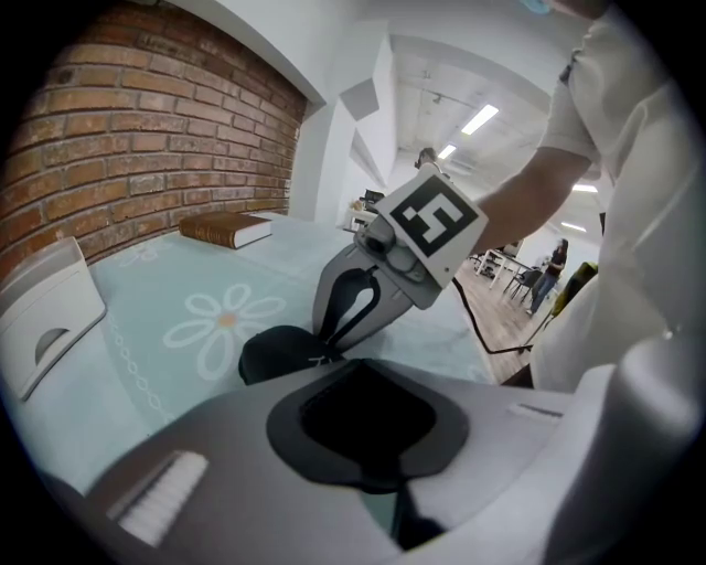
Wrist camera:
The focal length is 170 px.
How far away from the viewer does the spot at <412, 382> sit?
Answer: It's about 0.076m away.
What distance separates the spot at <398, 206> from the camera?
Answer: Its depth is about 0.130m.
which one closer to camera, the brown book seen at <227, 230> or the case seen at <275, 352>?
Answer: Looks like the case.
Camera-to-spot at <363, 363> range?
Answer: 0.101m from the camera.
Depth of the spot at <389, 299> from the viewer?
Answer: Close to 0.153m.
